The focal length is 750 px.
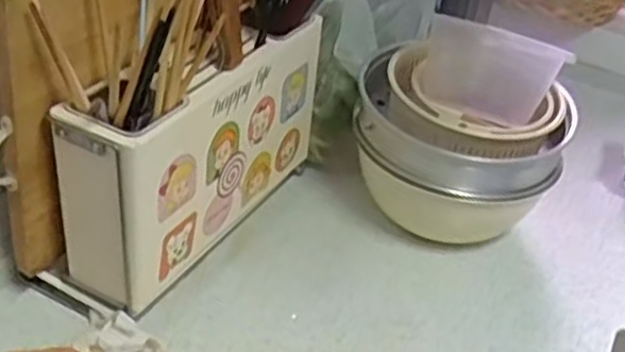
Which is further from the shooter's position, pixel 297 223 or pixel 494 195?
pixel 297 223

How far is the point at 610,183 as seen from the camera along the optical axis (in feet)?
3.629

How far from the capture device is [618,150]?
1140 millimetres

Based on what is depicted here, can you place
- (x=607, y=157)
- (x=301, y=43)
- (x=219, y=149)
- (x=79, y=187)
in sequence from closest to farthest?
1. (x=79, y=187)
2. (x=219, y=149)
3. (x=301, y=43)
4. (x=607, y=157)

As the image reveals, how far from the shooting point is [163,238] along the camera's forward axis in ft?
2.372

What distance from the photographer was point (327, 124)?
101.9 centimetres

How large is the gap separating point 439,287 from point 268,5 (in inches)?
14.58

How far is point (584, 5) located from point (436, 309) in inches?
26.05

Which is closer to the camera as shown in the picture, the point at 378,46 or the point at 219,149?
the point at 219,149

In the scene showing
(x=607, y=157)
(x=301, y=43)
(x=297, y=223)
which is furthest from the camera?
(x=607, y=157)

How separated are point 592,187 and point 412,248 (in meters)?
0.325

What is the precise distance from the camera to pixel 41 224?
0.743m

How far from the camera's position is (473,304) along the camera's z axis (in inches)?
33.39

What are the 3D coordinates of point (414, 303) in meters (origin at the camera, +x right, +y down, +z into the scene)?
(0.114, 0.143, 0.842)

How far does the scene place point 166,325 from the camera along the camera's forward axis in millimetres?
781

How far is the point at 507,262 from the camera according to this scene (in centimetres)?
91.7

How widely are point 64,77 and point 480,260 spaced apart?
20.87 inches

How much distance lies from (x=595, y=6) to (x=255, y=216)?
69.5cm

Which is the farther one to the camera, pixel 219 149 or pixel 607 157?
pixel 607 157

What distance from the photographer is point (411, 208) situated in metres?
0.877

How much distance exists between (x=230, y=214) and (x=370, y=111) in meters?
0.198

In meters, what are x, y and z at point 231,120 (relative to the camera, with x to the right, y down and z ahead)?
(-0.083, -0.056, 0.762)

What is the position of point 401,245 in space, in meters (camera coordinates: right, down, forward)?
(0.110, 0.085, 0.931)
